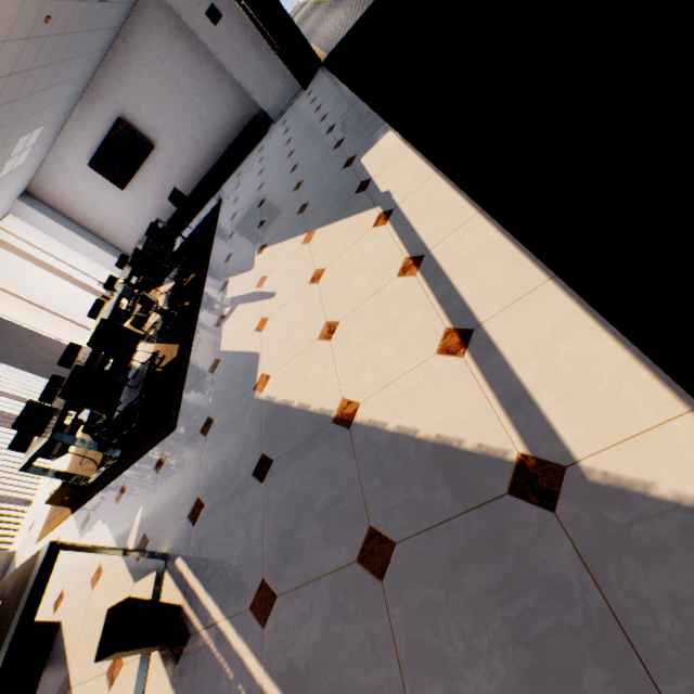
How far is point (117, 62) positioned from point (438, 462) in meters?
9.87

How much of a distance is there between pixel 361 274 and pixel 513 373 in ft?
4.81

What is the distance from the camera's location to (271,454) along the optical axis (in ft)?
7.66

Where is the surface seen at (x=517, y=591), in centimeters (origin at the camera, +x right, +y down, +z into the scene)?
(57, 81, 115)

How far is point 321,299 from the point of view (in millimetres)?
2877

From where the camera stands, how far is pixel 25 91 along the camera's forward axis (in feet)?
15.9

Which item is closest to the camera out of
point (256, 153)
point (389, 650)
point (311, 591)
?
point (389, 650)

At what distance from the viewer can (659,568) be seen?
973mm

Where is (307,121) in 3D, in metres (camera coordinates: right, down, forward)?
(-0.69, -3.95, 6.09)

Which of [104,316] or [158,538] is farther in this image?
[104,316]

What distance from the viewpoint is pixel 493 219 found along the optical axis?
80.0 inches

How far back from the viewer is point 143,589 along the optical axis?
2.56 meters

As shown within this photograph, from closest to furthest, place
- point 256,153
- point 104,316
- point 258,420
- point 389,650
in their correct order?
point 389,650, point 258,420, point 104,316, point 256,153

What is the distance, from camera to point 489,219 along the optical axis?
205 cm

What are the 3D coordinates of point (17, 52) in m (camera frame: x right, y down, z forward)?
(-3.80, -3.40, 4.01)

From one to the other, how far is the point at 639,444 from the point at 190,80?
982cm

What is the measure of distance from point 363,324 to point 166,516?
227cm

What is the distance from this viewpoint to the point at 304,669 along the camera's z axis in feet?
4.90

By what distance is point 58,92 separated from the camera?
5.98 m

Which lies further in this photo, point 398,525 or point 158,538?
point 158,538

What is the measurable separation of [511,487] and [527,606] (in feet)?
1.19

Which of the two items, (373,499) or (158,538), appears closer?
(373,499)

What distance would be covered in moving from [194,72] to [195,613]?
9.48 meters
